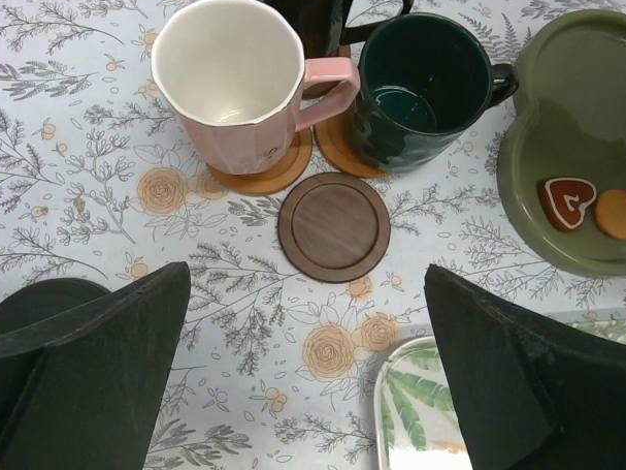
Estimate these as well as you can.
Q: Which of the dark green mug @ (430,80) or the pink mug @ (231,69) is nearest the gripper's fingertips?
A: pink mug
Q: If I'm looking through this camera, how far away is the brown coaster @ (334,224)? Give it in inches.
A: 12.7
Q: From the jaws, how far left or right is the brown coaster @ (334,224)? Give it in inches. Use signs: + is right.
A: 0.7
